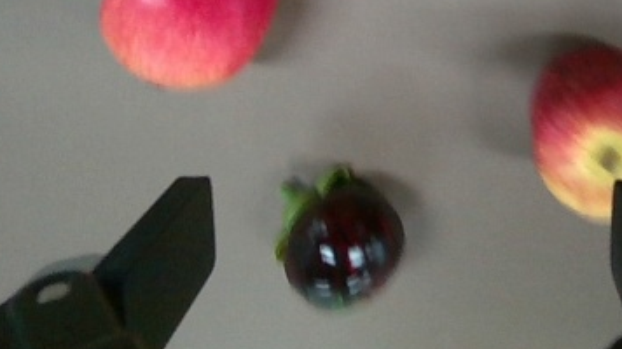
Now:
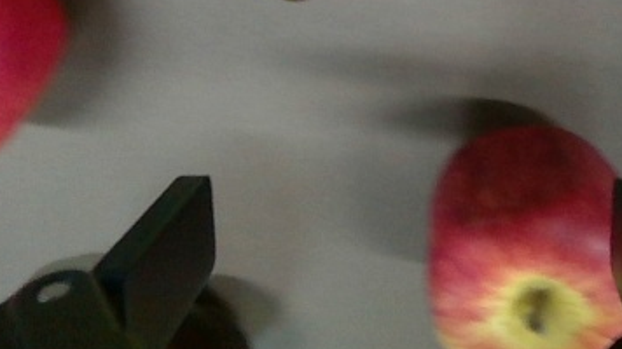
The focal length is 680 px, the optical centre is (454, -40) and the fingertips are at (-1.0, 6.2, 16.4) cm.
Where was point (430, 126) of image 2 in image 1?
[526, 52]
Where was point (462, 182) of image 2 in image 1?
[553, 77]
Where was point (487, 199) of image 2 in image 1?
[572, 84]
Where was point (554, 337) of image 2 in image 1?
[621, 176]
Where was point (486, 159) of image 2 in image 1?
[569, 64]
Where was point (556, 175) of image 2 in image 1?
[619, 69]
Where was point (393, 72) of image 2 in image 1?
[501, 14]
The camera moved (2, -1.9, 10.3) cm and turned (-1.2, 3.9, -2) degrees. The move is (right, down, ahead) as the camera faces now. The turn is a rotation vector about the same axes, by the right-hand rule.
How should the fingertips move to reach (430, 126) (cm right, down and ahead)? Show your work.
Same point in image 1: (526, 52)
Lens distortion: small
Without the rotation = (526, 52) rotated by (1.2, -3.9, 2) degrees = (476, 39)
Disparity in y = 39 − 126 = -87 px
Pixels from centre = 39 − (-40) = 79 px
Depth = (focal length × move down − pixels from centre × move ahead) ÷ disparity = (680 × (-1.9) − 79 × 10.3) ÷ (-87) = (-1292 − 813.7) ÷ (-87) = -2105.7 ÷ (-87) = 24.2 cm
Right of the camera = (x − centre x) × depth ÷ focal length = (430 − 454) × 24.2 ÷ 680 = -0.9 cm
Down from the camera = (y − centre y) × depth ÷ focal length = (126 − (-40)) × 24.2 ÷ 680 = 5.9 cm
Offset = (right, down, depth) − fingertips = (-0.9, 5.9, 24.2) − (-1.0, 6.2, 16.4) = (0.1, -0.3, 7.8) cm
Between the fingers? no
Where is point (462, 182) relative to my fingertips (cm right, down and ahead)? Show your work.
Same point in image 1: (553, 77)
Lens distortion: small
Without the rotation = (553, 77) rotated by (1.2, -3.9, 2) degrees = (502, 64)
Disparity in y = 64 − 182 = -118 px
Pixels from centre = 64 − (-40) = 104 px
Depth = (focal length × move down − pixels from centre × move ahead) ÷ disparity = (680 × (-1.9) − 104 × 10.3) ÷ (-118) = (-1292 − 1071.2) ÷ (-118) = -2363.2 ÷ (-118) = 20.0 cm
Right of the camera = (x − centre x) × depth ÷ focal length = (462 − 454) × 20.0 ÷ 680 = 0.2 cm
Down from the camera = (y − centre y) × depth ÷ focal length = (182 − (-40)) × 20.0 ÷ 680 = 6.5 cm
Offset = (right, down, depth) − fingertips = (0.2, 6.5, 20.0) − (-1.0, 6.2, 16.4) = (1.2, 0.3, 3.6) cm
Between the fingers? no
